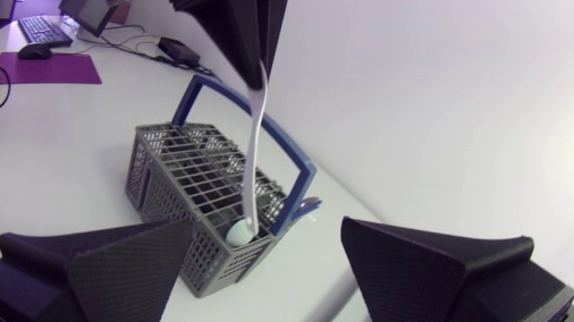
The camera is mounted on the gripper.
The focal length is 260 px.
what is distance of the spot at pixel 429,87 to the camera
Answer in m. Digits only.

0.643

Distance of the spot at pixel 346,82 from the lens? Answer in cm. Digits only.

78.1

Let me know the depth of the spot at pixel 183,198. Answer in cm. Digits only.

25.2

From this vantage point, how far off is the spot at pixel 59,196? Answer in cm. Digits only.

25.8

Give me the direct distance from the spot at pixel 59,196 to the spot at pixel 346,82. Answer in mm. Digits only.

792

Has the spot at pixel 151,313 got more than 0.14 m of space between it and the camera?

nope

